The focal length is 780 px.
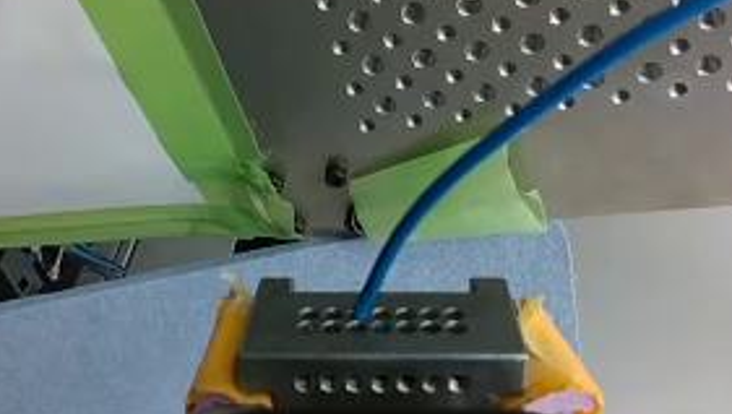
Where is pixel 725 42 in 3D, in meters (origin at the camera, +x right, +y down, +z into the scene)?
(0.127, -0.058, 0.279)

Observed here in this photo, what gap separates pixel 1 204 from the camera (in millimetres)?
399

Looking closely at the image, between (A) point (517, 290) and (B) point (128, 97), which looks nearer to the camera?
(B) point (128, 97)

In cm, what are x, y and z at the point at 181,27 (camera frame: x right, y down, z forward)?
(-7.0, -6.8, 29.9)

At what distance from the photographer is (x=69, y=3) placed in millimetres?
297

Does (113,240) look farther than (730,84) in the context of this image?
Yes

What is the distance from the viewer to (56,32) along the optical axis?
30.8 centimetres

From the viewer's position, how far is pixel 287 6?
0.287 metres

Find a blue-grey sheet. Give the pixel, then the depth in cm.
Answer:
[9, 402], 42.9 cm

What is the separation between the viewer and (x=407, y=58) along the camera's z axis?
29.8cm

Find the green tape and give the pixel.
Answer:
[149,50]

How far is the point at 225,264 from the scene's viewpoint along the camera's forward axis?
389 millimetres

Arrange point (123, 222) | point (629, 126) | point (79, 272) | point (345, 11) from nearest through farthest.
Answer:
point (345, 11) < point (629, 126) < point (123, 222) < point (79, 272)

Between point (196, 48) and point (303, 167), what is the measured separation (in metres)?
0.072

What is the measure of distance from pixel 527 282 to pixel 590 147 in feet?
0.333

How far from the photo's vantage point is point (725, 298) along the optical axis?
2.313ft

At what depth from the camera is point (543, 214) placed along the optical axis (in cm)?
35.0

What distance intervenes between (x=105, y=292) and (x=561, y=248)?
0.744 ft

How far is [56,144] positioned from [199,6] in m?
0.114
